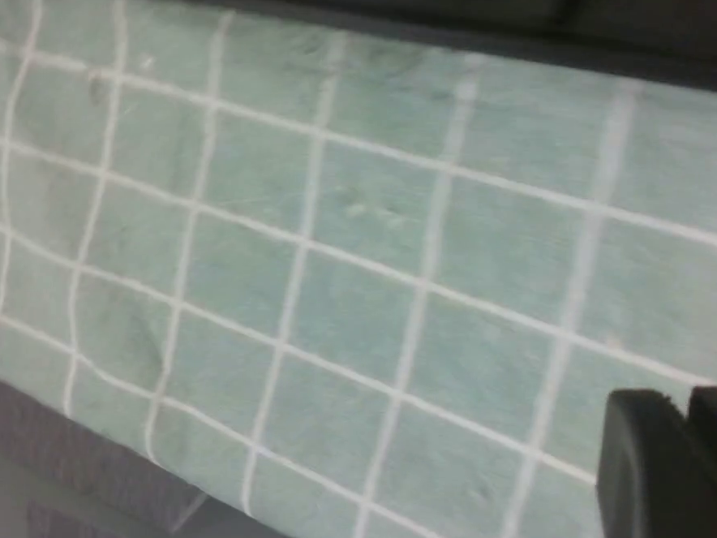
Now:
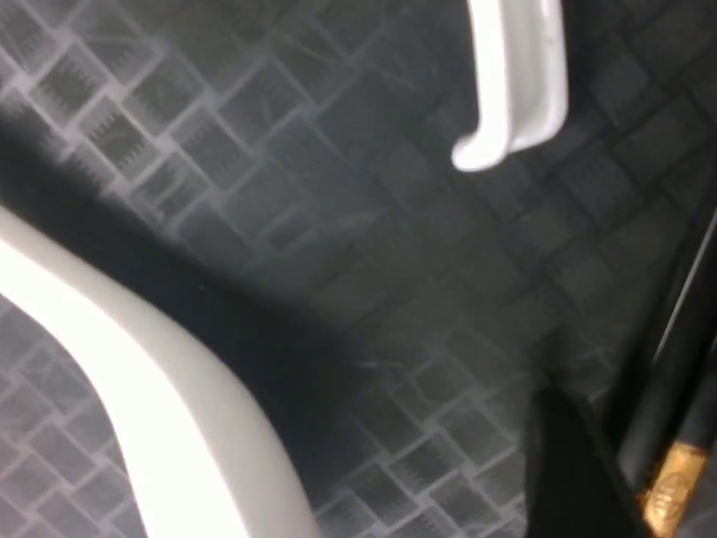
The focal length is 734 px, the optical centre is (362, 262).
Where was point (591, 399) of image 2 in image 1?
on the gripper
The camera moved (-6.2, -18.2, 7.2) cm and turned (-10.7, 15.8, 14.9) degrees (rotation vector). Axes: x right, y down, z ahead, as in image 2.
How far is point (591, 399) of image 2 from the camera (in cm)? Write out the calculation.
Match in image 1: it moves with the camera, so can't triangulate
Depth by eye ≈ 11.2 cm
